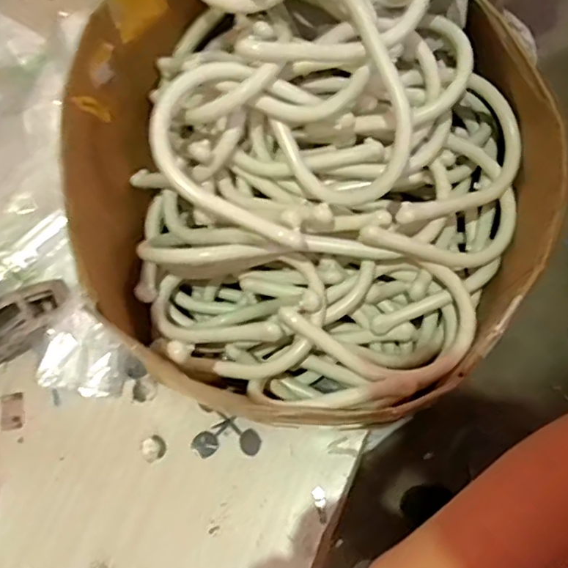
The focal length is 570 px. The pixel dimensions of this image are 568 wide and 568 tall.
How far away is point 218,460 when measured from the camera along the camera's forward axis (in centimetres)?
88.0

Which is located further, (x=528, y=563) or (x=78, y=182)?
(x=78, y=182)

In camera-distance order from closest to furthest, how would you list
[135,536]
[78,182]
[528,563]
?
[528,563], [78,182], [135,536]

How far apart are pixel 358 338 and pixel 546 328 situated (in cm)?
99.4

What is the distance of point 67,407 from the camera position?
947mm

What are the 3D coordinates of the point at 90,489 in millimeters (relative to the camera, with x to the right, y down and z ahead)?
(-280, 306, 902)

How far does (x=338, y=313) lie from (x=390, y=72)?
1.019 ft

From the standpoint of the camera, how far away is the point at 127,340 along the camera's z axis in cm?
60.1

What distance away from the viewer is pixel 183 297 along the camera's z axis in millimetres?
902

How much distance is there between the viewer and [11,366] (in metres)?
0.99

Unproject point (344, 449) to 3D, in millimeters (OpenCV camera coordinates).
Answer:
(95, 250, 861)

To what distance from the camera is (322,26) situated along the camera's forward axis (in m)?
0.81

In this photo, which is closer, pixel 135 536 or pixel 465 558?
pixel 465 558

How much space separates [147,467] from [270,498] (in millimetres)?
191

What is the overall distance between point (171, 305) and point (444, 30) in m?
0.53

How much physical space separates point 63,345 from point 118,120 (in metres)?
0.34

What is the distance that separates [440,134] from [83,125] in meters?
0.45

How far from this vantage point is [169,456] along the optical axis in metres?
0.89

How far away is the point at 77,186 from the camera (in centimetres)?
68.7

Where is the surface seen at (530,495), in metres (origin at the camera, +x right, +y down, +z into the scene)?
(0.154, 0.132, 0.338)

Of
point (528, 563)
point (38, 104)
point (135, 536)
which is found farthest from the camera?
point (38, 104)

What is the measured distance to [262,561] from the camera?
0.83 m

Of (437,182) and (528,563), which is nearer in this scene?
(528,563)
